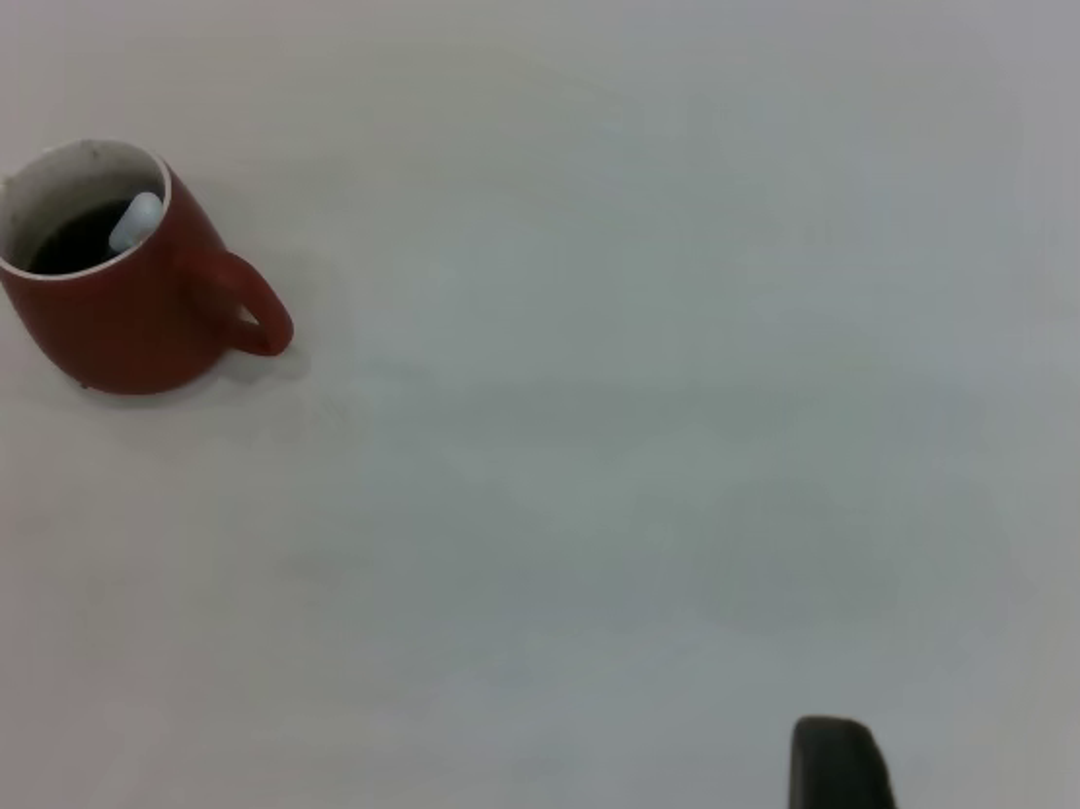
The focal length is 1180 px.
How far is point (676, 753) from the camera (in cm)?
47.1
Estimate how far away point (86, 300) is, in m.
0.493
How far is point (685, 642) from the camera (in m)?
0.492
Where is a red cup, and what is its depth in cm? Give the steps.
Location: (137, 323)
Edge pixels: (43, 351), (205, 214)
Apparent size = √((205 − 43)² + (351 − 214)²) = 212 px
True size ≈ 9.4 cm
Depth = focal length × true size ÷ apparent size = 1180 × 9.4 ÷ 212 = 52.3 cm
